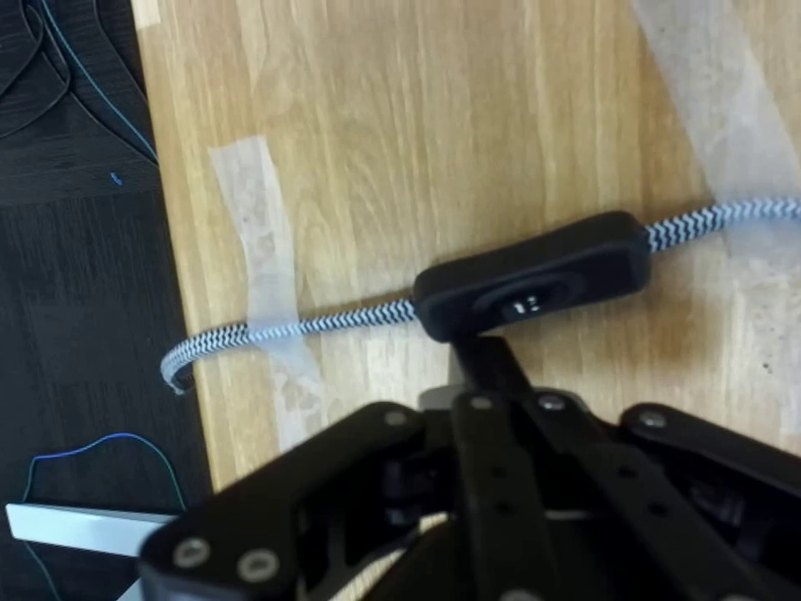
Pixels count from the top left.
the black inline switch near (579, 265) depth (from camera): 14.1 cm
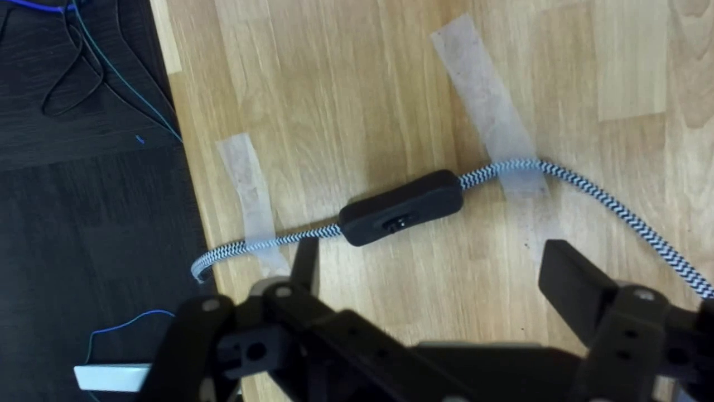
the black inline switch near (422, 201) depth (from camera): 17.9 cm
